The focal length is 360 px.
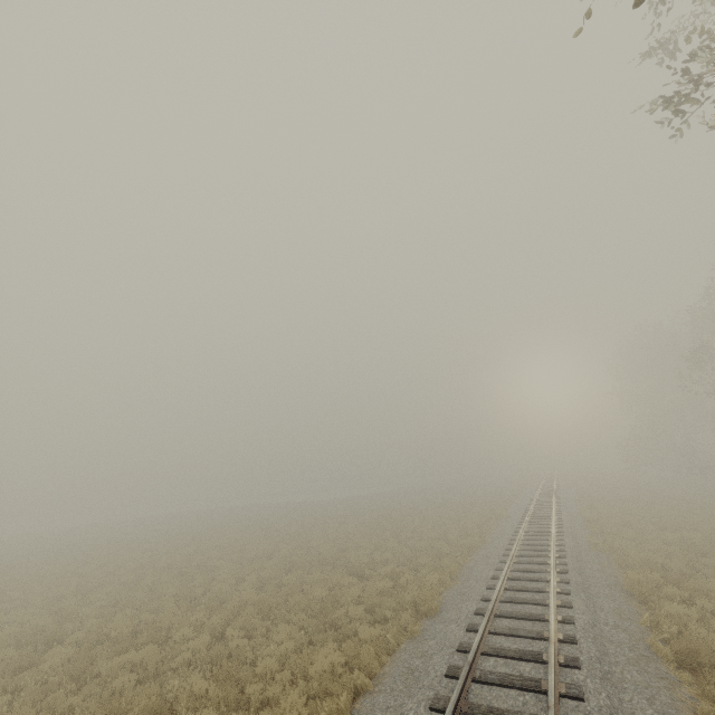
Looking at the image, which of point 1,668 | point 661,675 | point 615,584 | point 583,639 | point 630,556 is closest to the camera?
point 661,675

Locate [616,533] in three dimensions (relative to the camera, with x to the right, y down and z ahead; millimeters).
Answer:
(13531, 9205, 18703)

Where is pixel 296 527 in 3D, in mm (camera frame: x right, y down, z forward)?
(-5163, 14446, 30312)

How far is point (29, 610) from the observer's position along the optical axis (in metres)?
14.7

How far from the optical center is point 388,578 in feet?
49.0

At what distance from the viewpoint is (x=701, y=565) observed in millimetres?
13562

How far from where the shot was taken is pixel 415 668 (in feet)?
26.3

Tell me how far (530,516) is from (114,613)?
23.8 metres

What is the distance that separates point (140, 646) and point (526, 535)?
57.8ft

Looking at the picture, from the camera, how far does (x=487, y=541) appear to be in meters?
19.1

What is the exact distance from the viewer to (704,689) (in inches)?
272

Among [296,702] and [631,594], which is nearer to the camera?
[296,702]

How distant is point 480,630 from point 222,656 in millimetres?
7058

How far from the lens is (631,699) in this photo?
6.45 m

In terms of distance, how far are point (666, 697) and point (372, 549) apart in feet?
49.2

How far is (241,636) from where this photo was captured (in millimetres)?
11305

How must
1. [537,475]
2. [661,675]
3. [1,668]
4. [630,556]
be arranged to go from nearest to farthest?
[661,675], [1,668], [630,556], [537,475]

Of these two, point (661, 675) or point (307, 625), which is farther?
point (307, 625)

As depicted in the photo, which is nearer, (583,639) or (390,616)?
(583,639)

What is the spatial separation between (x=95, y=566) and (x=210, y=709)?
67.0 feet
